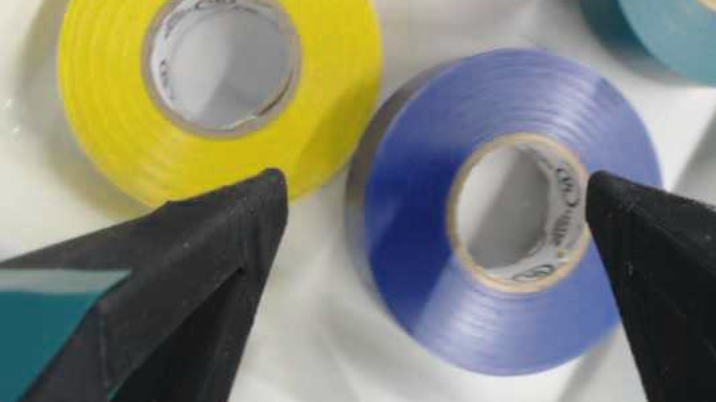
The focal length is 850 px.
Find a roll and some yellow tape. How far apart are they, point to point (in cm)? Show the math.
Roll: at (516, 316), depth ≈ 19.4 cm
Yellow tape: at (158, 160), depth ≈ 19.5 cm
Gap across the image ≈ 8.9 cm
Depth gap = 19.5 - 19.4 = 0.1 cm
Distance = √(gap across the image² + depth gap²) = √(8.9² + 0.1²) = 8.9 cm
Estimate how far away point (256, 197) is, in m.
0.147
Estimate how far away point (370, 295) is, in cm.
20.4
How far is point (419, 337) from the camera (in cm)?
18.9
